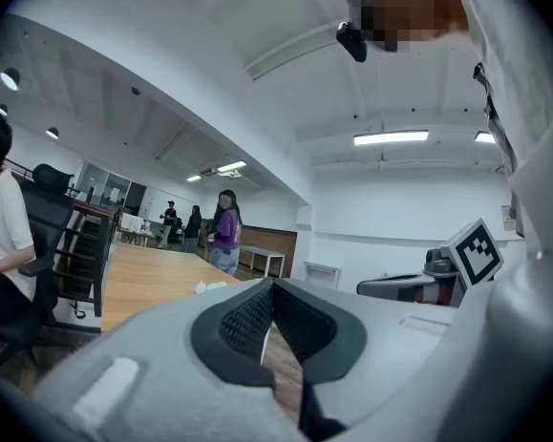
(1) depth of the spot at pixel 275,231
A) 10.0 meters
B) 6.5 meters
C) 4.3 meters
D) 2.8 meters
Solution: C
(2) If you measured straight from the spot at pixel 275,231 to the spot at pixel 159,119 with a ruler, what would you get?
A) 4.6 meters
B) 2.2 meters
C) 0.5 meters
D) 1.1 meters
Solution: A
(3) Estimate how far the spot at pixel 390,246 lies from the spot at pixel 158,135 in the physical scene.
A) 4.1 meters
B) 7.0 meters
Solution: B
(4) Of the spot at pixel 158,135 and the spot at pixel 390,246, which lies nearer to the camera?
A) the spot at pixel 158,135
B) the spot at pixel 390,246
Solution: B
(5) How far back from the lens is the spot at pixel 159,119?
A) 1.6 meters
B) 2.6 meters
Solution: B
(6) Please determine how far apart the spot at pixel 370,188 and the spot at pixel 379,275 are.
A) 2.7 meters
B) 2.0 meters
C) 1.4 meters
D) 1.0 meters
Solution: B
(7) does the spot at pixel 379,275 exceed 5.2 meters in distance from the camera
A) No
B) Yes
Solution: A
